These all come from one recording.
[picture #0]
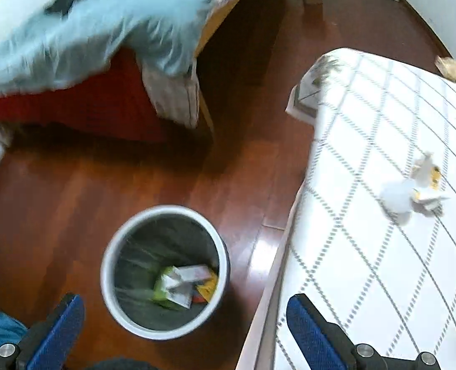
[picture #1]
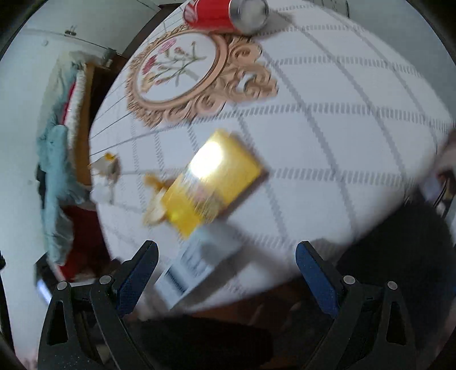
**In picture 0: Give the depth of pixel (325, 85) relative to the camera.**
360 millimetres.

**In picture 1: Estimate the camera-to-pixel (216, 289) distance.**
167 millimetres.

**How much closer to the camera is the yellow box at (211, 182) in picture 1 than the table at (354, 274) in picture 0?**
65 millimetres.

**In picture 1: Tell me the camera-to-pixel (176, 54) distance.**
212 millimetres.

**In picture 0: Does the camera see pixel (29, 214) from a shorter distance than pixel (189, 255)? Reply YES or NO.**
NO.

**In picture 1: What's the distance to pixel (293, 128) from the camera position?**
131 millimetres.

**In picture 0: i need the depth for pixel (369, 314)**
192 millimetres.

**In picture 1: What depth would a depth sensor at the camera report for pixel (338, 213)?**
113 millimetres.

